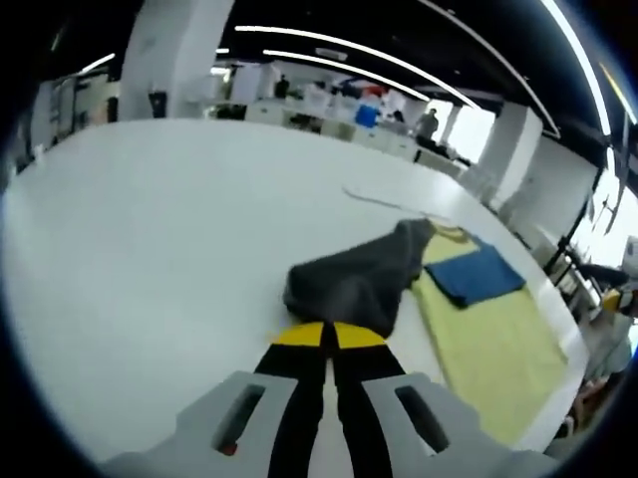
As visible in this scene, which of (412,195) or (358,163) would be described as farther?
(358,163)

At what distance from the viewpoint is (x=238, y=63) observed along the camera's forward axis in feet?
13.115

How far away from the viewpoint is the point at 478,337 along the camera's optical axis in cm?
19.3

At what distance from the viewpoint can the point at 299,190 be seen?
1.252 feet

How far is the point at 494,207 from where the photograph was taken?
2800 millimetres

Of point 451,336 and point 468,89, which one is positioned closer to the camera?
point 451,336

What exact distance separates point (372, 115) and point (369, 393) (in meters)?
2.569

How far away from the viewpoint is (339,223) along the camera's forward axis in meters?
0.324

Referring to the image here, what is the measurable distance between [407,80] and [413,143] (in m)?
4.760

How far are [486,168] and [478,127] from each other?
5.155ft

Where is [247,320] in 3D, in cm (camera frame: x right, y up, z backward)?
(-6.8, -7.5, -16.2)

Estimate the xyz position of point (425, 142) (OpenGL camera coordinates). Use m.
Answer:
(1.362, 1.256, -2.522)

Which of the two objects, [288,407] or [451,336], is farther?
[451,336]

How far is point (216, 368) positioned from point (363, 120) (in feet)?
8.305

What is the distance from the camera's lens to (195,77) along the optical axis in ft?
5.596

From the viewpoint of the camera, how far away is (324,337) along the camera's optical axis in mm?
98

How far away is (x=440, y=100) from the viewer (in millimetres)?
5030

